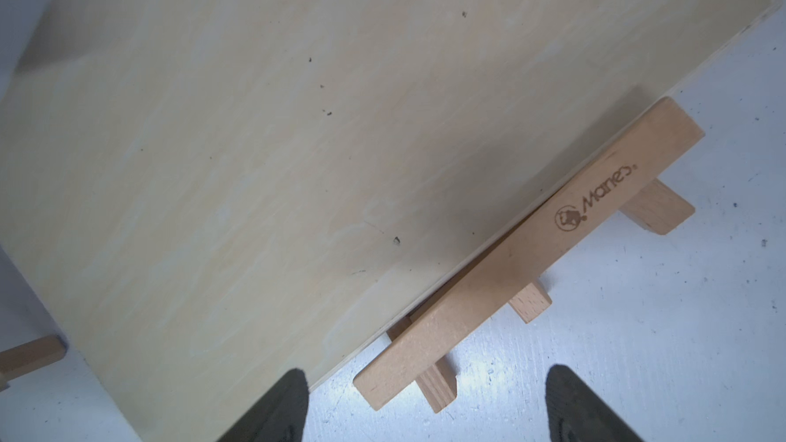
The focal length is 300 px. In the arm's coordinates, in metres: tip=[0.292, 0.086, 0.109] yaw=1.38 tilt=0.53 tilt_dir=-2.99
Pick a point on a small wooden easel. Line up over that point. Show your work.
Small wooden easel: pixel (618, 182)
Going straight down, the gripper lands at: (429, 335)
Error right in the picture ≈ 0.076 m
Error up in the picture ≈ 0.065 m
Picture right, in the arm's axes = (cos(yaw), sin(yaw)) = (cos(1.38), sin(1.38)) = (0.190, 0.982)
Picture up, in the arm's axes = (-sin(yaw), cos(yaw)) = (-0.982, 0.190)
Move = error right × picture right + error up × picture up = 0.076 × (0.190, 0.982) + 0.065 × (-0.982, 0.190) = (-0.049, 0.087) m
Target = tip + move = (0.292, 0.086) + (-0.049, 0.087) = (0.243, 0.173) m
Distance to move = √((-0.049)² + 0.087²) = 0.100 m
Already lined up (within 0.02 m)? 0.100 ≥ 0.02, so no
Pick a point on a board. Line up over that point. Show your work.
Board: pixel (283, 121)
Going straight down, the gripper lands at: (429, 335)
Error right in the picture ≈ -0.089 m
Error up in the picture ≈ 0.104 m
Picture right, in the arm's axes = (cos(yaw), sin(yaw)) = (cos(1.38), sin(1.38)) = (0.190, 0.982)
Picture up, in the arm's axes = (-sin(yaw), cos(yaw)) = (-0.982, 0.190)
Move = error right × picture right + error up × picture up = -0.089 × (0.190, 0.982) + 0.104 × (-0.982, 0.190) = (-0.119, -0.068) m
Target = tip + move = (0.292, 0.086) + (-0.119, -0.068) = (0.173, 0.018) m
Distance to move = √((-0.119)² + (-0.068)²) = 0.137 m
Already lined up (within 0.02 m)? 0.137 ≥ 0.02, so no
